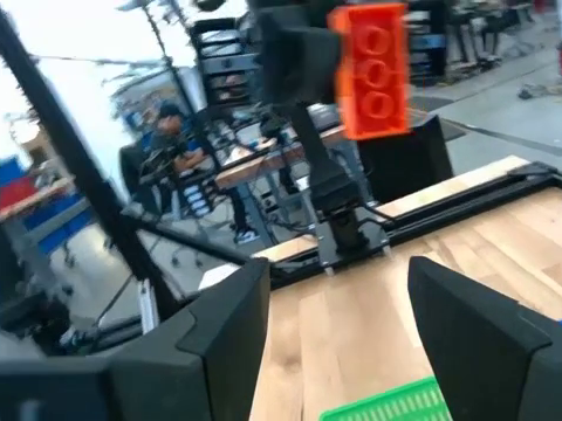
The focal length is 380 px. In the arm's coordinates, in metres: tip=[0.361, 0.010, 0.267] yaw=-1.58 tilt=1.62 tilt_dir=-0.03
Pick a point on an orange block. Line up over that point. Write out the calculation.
Orange block: pixel (369, 23)
Going straight down, the gripper lands: below the picture
Gap right in the picture ≈ 0.049 m
Gap up in the picture ≈ 0.113 m
Picture right, in the arm's axes = (cos(yaw), sin(yaw)) = (cos(-1.58), sin(-1.58)) = (-0.009, -1.000)
Picture up, in the arm's axes = (-sin(yaw), cos(yaw)) = (1.000, -0.009)
Move = gap right · picture right + gap up · picture up = 0.049 · (-0.009, -1.000) + 0.113 · (1.000, -0.009) = (0.113, -0.050) m
Target = tip + move = (0.361, 0.010) + (0.113, -0.050) = (0.474, -0.040) m
Length of the move = √(0.113² + (-0.050)²) = 0.124 m
Lined up before moving (within 0.02 m)? 0.124 ≥ 0.02, so no
